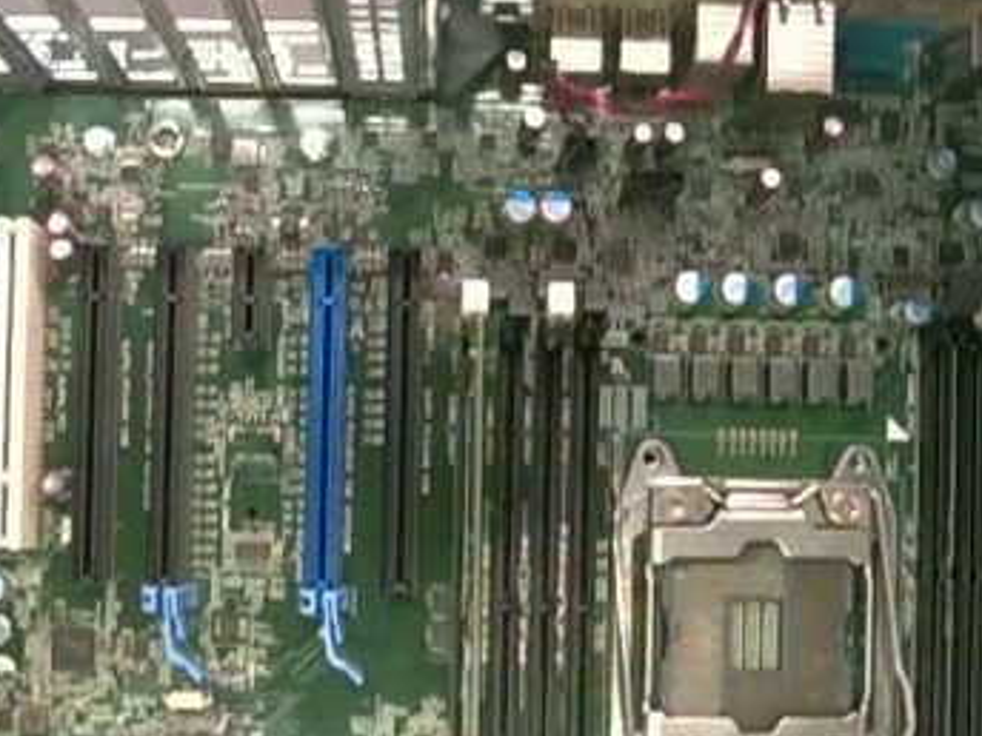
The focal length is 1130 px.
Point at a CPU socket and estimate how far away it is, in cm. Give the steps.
Pixel: (763, 686)
Opposite edges: (615, 633), (897, 633)
Apparent span = 897 - 615 = 282 px
True span ≈ 7.7 cm
Depth = focal length * true span / apparent span = 1130 * 7.7 / 282 = 30.9 cm
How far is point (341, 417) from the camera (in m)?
0.301
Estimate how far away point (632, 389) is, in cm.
30.5
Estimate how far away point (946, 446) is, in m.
0.304
